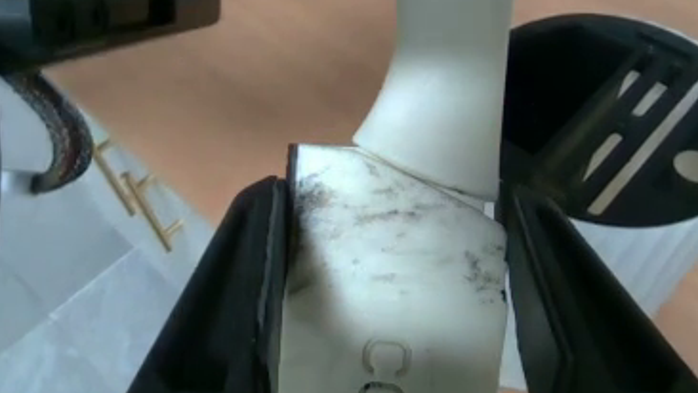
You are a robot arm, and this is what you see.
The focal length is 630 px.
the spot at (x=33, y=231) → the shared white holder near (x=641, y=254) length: 120.0 cm.
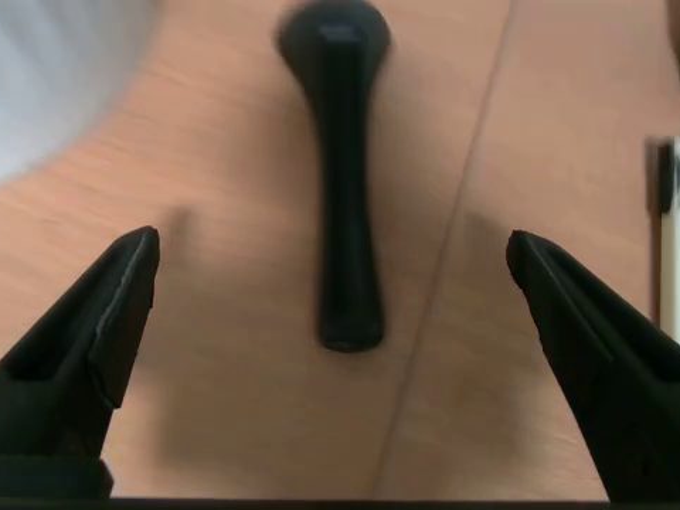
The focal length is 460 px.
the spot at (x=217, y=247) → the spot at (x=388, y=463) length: 9.6 cm.
